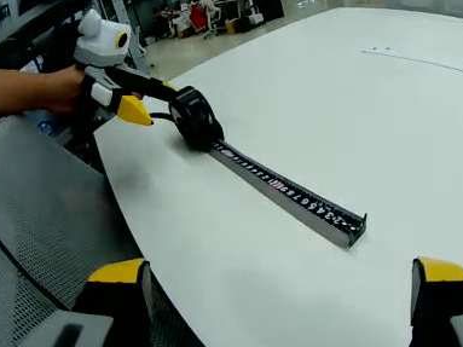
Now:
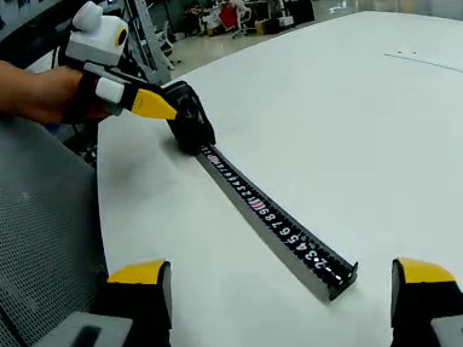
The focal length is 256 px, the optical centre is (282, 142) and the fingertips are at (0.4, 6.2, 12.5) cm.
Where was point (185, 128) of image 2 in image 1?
[196, 129]
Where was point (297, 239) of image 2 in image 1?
[316, 206]
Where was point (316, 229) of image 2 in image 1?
[328, 197]
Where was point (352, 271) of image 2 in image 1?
[362, 222]
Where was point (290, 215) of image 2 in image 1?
[307, 189]
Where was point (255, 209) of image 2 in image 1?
[278, 189]
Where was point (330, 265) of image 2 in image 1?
[345, 220]
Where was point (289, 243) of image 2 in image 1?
[310, 209]
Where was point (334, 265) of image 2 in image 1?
[348, 220]
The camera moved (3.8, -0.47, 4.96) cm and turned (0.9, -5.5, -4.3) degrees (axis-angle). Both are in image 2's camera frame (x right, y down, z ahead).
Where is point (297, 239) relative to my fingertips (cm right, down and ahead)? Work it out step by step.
Match in image 1: (316, 206)
Lens distortion: small
Without the rotation = (316, 206) rotated by (-0.9, 5.5, 4.3) degrees = (336, 215)
Shift in x = 336 - 297 = 39 px
Pixels from centre = 336 - 282 = 54 px
Depth = (focal length * move right - pixels from centre * move ahead) / shift = (256 * 3.8 - 54 * 4.96) / 39 = (972.8 - 267.84) / 39 = 704.96 / 39 = 18.1 cm
Right of the camera: about 1.2 cm
Down from the camera: about 7.3 cm
From the fingertips = (right, down, depth) - fingertips = (1.2, 7.3, 18.1) - (0.4, 6.2, 12.5) = (0.8, 1.1, 5.6) cm
Between the fingers? no
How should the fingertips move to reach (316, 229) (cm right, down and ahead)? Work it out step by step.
Match in image 1: (328, 197)
Lens distortion: small
Without the rotation = (328, 197) rotated by (-0.9, 5.5, 4.3) degrees = (350, 207)
Shift in x = 350 - 316 = 34 px
Pixels from centre = 350 - 282 = 68 px
Depth = (focal length * move right - pixels from centre * move ahead) / shift = (256 * 3.8 - 68 * 4.96) / 34 = (972.8 - 337.28) / 34 = 635.52 / 34 = 18.7 cm
Right of the camera: about 2.6 cm
Down from the camera: about 6.6 cm
From the fingertips = (right, down, depth) - fingertips = (2.6, 6.6, 18.7) - (0.4, 6.2, 12.5) = (2.2, 0.4, 6.2) cm
Between the fingers? no
